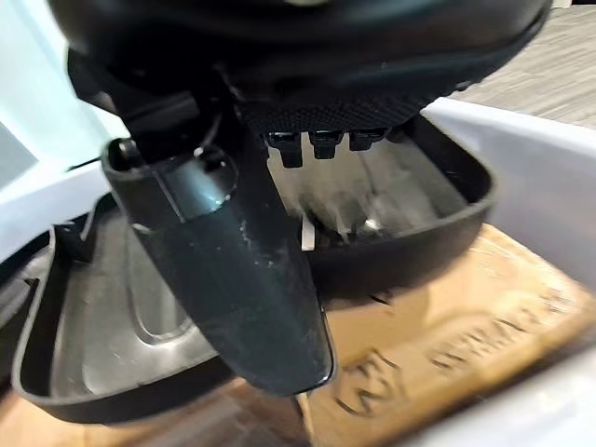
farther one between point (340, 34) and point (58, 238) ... point (58, 238)
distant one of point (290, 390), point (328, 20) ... point (290, 390)
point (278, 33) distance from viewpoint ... 4.4 cm
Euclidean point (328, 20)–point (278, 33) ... 0.8 cm
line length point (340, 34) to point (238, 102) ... 2.3 cm
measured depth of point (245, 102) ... 5.6 cm
